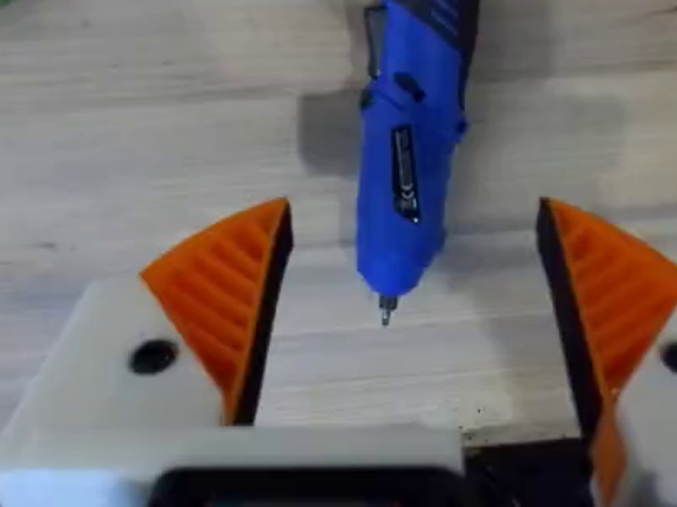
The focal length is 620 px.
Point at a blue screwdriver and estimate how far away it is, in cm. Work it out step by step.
Position in the image: (421, 21)
Endpoints: (361, 108), (464, 115)
Size in pixels = sqrt((464 - 361)^2 + (115 - 108)^2) = 103 px
Physical size ≈ 5.0 cm
Distance from the camera = focal length * physical size / size in pixels = 620 * 5.0 / 103 = 30.1 cm
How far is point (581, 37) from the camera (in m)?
0.325
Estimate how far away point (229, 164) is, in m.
0.335
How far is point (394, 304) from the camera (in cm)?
33.8
